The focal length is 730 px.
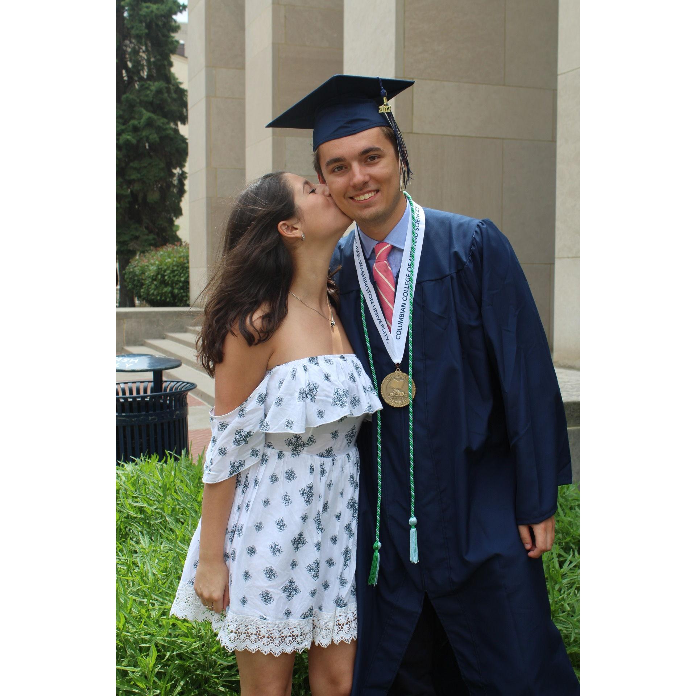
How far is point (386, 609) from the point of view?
2.47 m

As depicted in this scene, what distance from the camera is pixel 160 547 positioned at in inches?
163

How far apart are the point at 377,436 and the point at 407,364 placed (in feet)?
0.85

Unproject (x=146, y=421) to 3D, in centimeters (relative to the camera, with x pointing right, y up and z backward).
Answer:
(-150, -55, -545)

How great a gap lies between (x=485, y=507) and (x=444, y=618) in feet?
1.31

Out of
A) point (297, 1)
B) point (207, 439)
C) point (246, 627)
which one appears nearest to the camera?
point (246, 627)

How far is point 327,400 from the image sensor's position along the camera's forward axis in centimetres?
226

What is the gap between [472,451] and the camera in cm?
239

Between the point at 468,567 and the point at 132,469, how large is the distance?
3424 mm

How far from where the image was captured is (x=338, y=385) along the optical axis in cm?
227

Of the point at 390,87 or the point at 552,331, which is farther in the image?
the point at 552,331

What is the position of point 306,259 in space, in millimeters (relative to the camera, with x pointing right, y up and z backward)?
(-138, 294, -2430)

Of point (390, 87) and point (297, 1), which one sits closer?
point (390, 87)

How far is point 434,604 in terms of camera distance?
2422 millimetres

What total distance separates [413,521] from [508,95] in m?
5.67

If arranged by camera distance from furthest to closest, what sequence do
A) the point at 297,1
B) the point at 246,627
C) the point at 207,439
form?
1. the point at 297,1
2. the point at 207,439
3. the point at 246,627

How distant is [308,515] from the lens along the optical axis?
2.29 m

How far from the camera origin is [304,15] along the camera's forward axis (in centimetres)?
1035

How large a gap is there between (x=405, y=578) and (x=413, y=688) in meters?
0.48

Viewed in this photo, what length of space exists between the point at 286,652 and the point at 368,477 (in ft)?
2.00

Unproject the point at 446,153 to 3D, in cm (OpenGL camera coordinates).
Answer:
(93, 183, -690)

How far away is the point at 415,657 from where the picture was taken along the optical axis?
261 cm

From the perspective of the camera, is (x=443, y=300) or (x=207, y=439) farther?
(x=207, y=439)
